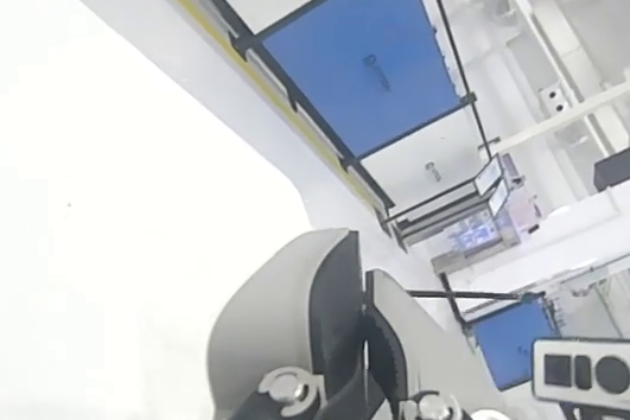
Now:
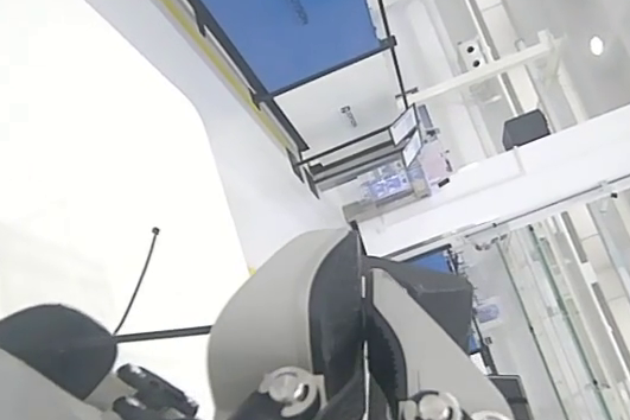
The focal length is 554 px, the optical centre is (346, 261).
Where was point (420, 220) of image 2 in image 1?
[511, 268]
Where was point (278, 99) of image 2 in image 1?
[364, 161]
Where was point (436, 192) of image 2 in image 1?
[525, 239]
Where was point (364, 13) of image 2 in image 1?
[443, 73]
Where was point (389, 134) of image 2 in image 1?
[474, 186]
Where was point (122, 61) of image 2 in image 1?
[236, 153]
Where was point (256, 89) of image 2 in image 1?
[344, 154]
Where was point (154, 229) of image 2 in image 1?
hidden
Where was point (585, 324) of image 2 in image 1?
out of view
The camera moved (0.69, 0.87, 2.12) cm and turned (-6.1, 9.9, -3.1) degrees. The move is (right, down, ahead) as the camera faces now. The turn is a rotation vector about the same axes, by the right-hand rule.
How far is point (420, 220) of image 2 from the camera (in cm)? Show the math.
Match in image 1: (511, 268)
Lens distortion: small
Without the rotation = (511, 268) rotated by (6.1, -9.9, 3.1) degrees = (412, 216)
Parallax in x = 412 − 420 = -8 px, too small to triangulate
Depth ≈ 340.4 cm
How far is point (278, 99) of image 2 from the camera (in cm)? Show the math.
Match in image 1: (364, 161)
Lens distortion: small
Without the rotation = (364, 161) rotated by (6.1, -9.9, 3.1) degrees = (274, 96)
Parallax in x = 274 − 278 = -4 px, too small to triangulate
Depth ≈ 352.2 cm
